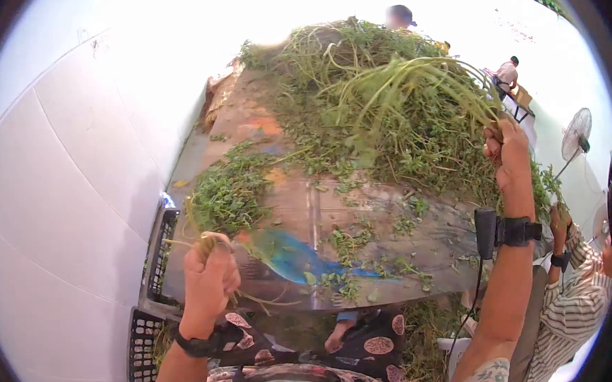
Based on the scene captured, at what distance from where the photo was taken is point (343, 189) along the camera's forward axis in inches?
15.67

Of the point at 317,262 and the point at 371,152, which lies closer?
the point at 317,262

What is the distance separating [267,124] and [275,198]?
8.44 inches

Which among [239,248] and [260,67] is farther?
[260,67]

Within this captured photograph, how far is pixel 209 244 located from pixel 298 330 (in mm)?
836

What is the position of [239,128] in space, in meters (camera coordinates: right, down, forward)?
(-0.157, -0.150, 0.481)

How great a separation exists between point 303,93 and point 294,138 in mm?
177

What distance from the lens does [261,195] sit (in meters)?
0.361

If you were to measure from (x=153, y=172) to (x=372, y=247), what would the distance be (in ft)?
4.172

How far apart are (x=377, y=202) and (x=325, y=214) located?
0.106 m

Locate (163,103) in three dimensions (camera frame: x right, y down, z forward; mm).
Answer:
(-966, -615, 1156)

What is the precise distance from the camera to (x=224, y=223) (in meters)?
0.320

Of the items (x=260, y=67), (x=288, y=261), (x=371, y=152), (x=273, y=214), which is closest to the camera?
(x=288, y=261)

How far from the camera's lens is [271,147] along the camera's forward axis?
44.4 cm

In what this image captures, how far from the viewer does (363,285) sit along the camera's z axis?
290 mm

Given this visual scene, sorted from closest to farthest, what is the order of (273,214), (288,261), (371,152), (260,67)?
1. (288,261)
2. (273,214)
3. (371,152)
4. (260,67)

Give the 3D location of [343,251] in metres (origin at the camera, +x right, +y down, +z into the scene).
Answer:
(0.058, 0.093, 0.320)

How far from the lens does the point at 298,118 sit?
19.81 inches

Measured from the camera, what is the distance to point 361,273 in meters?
0.304

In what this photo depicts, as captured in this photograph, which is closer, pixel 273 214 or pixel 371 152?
pixel 273 214

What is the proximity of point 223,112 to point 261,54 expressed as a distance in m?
0.327

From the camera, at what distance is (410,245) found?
0.339 meters

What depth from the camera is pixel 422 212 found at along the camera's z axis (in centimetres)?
38.6
